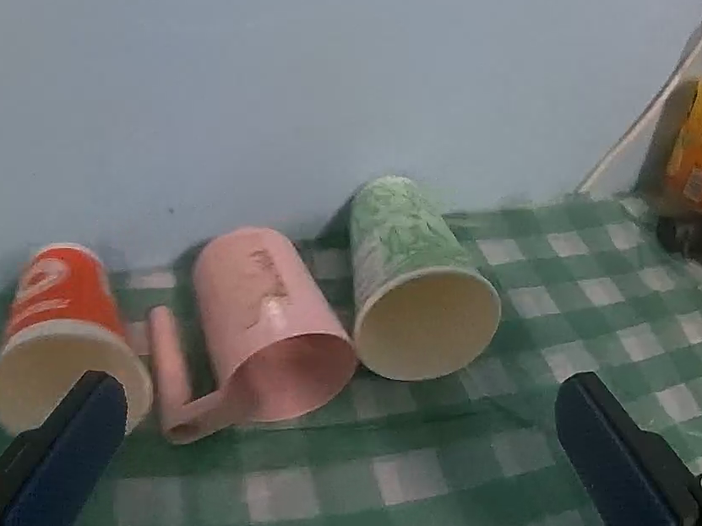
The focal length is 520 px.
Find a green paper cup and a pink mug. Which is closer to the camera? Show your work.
Green paper cup: at (427, 311), depth ≈ 30.3 cm
Pink mug: at (245, 295), depth ≈ 26.7 cm
Compare the depths: 26.7 < 30.3
Answer: pink mug
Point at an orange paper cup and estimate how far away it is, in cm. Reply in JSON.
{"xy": [67, 330], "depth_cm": 21.8}
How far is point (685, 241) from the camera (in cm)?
41.6
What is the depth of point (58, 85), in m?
0.269
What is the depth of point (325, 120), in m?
0.349
